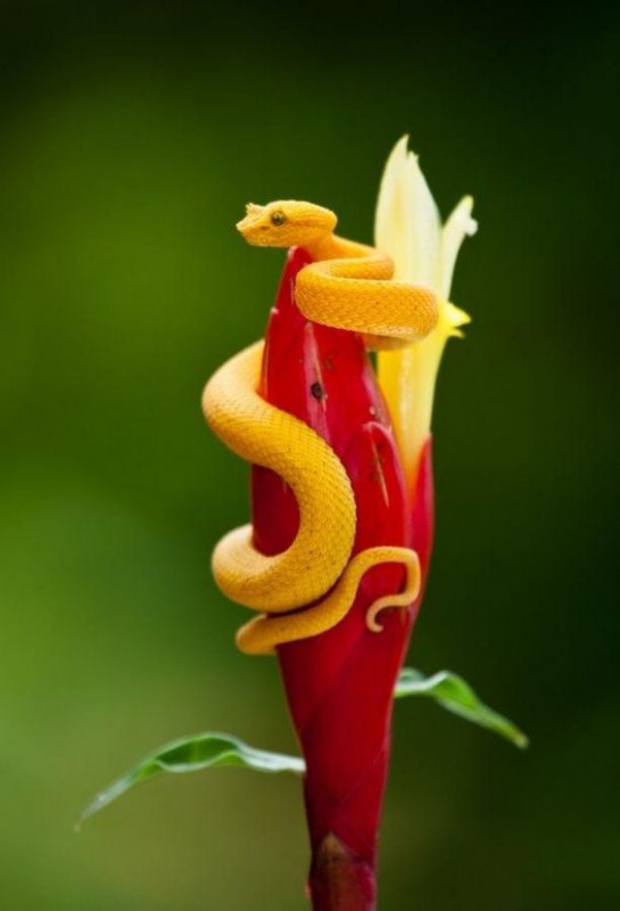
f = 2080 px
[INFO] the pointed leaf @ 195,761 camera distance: 17.6 inches
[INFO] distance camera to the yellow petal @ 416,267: 17.5 inches
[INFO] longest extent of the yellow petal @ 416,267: 3.0 inches
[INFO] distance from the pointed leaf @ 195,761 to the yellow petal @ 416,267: 4.6 inches
